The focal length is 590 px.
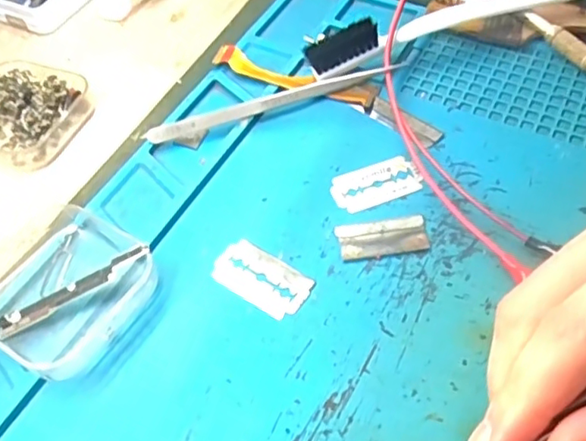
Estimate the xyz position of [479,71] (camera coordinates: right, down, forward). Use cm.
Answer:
(10.1, -8.0, 31.8)

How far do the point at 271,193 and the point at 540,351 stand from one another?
149 millimetres

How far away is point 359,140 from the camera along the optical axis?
0.296 m

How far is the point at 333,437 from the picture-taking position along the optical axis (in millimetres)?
209

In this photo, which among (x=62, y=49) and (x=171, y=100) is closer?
(x=171, y=100)

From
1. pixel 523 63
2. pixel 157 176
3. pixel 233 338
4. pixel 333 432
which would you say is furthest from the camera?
pixel 523 63

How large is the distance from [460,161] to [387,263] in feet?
0.224

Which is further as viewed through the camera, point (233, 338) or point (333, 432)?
point (233, 338)

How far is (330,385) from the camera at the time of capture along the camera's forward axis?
0.221 metres

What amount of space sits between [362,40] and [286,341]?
164mm

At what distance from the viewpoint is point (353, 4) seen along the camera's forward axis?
36.0 cm

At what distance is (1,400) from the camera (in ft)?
0.742

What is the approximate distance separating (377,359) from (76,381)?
115 millimetres

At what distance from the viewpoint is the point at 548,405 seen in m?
0.157

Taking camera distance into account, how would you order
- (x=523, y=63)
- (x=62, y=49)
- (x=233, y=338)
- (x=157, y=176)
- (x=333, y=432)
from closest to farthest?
(x=333, y=432)
(x=233, y=338)
(x=157, y=176)
(x=523, y=63)
(x=62, y=49)

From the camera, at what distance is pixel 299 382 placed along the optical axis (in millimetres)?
223

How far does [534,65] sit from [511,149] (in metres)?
0.065

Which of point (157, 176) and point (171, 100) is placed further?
point (171, 100)

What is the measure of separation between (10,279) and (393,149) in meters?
0.182

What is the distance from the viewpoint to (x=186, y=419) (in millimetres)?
218

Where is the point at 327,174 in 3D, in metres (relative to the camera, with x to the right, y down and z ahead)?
(0.016, -0.022, 0.284)

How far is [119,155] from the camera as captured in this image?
0.303 m

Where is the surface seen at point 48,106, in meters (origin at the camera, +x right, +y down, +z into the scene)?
(-0.130, -0.060, 0.320)
